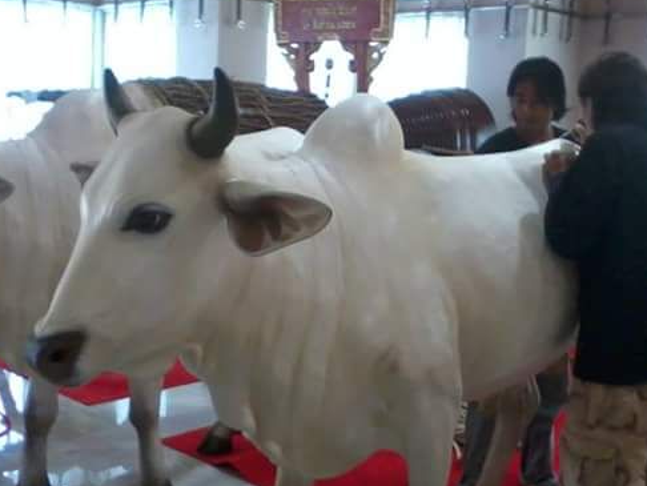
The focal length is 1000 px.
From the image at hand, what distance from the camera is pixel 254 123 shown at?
394 cm

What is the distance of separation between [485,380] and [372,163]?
0.58 meters

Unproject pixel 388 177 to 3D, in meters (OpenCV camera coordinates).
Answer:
(0.14, -0.15, 2.25)

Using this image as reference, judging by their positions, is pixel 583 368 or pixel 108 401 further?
pixel 108 401

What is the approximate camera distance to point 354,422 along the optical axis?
6.77ft

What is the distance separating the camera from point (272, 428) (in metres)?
1.99

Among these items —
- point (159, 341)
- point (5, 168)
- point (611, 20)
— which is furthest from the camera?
point (611, 20)

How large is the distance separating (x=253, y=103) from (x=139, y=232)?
8.00 feet

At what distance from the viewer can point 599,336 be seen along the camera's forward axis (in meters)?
2.17

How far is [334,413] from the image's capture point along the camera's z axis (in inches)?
79.3

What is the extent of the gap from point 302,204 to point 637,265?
78 centimetres

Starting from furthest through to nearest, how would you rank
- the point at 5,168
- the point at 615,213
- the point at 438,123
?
the point at 438,123, the point at 5,168, the point at 615,213

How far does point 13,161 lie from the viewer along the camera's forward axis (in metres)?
2.95

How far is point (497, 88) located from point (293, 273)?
22.8ft

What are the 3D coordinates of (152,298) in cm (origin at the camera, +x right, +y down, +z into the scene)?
(-30, 10, 173)

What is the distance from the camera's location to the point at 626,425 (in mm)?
2157

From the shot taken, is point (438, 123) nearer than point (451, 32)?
Yes

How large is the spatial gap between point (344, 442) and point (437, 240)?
0.49m

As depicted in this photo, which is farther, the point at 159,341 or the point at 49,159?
the point at 49,159

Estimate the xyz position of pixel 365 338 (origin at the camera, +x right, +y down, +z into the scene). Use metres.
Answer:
(0.08, 0.19, 2.01)

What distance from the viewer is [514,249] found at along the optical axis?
7.60ft

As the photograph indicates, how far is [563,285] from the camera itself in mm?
2377

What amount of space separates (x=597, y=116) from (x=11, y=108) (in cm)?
816
